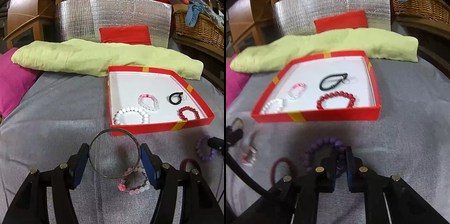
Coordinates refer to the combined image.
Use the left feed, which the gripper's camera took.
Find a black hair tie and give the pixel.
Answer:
[174,98]

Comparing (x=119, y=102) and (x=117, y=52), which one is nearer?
(x=119, y=102)

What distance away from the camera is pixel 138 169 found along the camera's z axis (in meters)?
0.14

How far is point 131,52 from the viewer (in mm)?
355

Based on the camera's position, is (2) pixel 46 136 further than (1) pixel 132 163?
Yes

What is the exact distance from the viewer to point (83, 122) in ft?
0.70

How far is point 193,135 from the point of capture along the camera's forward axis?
0.574ft

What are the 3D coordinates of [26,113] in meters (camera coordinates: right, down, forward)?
(-0.247, -0.001, 0.232)

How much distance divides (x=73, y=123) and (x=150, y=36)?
976 mm

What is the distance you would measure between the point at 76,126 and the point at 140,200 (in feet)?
0.58

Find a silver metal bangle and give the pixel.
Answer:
[114, 153]

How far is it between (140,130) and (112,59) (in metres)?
0.27

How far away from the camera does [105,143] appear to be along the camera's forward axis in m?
0.18

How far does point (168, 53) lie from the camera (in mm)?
400

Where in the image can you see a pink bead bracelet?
(134,182)

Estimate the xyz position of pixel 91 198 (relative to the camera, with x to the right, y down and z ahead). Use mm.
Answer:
(-29, 118, 106)

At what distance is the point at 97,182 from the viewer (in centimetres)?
12.6

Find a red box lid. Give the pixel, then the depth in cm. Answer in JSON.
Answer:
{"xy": [156, 128], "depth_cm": 17.9}

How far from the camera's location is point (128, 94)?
272mm

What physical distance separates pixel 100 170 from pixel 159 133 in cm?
12.5

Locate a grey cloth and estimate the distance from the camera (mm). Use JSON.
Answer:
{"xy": [53, 111], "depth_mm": 236}

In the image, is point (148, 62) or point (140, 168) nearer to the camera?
point (140, 168)

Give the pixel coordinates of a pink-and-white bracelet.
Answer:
(148, 101)
